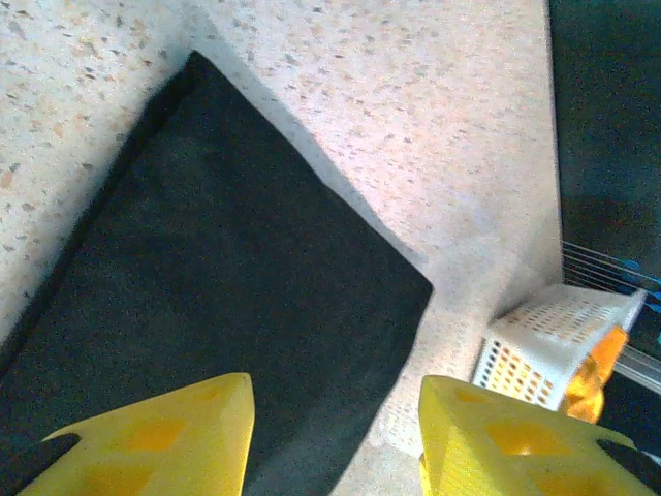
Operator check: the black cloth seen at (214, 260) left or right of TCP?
left

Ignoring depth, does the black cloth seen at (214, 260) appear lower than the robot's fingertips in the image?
no

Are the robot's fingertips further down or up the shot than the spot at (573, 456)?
up

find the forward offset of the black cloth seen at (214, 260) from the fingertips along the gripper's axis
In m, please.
0.095 meters

